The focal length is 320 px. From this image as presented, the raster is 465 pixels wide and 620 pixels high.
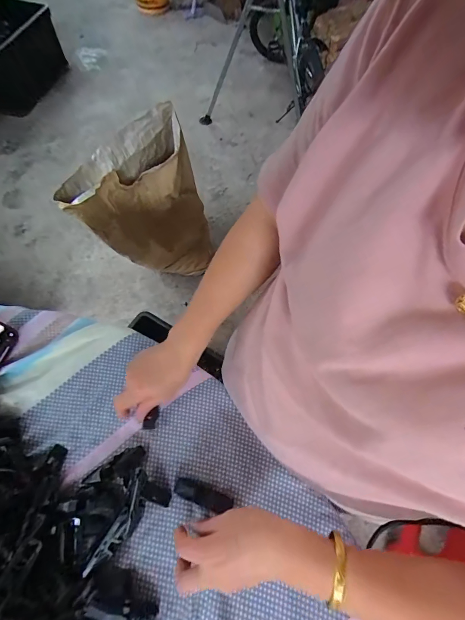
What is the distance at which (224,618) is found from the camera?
354mm

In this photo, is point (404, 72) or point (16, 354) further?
point (16, 354)

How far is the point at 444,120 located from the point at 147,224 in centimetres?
116.2

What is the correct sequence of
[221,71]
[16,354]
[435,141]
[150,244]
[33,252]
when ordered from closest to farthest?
[435,141]
[16,354]
[150,244]
[33,252]
[221,71]

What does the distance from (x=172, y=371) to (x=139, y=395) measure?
48 mm

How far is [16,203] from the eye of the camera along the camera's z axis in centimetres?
170.7

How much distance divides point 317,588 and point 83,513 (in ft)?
0.873

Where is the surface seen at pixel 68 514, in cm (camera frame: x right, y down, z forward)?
(-18.7, 23.4, 37.1)

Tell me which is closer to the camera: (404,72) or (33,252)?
(404,72)

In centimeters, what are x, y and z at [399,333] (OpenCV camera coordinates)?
(9.7, 1.4, 18.8)

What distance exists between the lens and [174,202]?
49.25 inches

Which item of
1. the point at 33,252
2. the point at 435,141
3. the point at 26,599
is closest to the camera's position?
the point at 435,141

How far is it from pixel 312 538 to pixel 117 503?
22.9cm

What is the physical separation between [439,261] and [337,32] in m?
2.759

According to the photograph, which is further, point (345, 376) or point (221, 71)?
point (221, 71)

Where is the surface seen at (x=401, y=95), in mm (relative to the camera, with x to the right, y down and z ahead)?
(95, -120, 182)

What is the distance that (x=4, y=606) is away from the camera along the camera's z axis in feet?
1.024

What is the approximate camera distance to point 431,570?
0.270m

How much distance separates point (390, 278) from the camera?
7.47 inches

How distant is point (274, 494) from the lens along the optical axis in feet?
1.345

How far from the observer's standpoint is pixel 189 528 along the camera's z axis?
355 mm

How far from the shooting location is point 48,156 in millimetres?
1882

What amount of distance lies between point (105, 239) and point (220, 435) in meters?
0.911
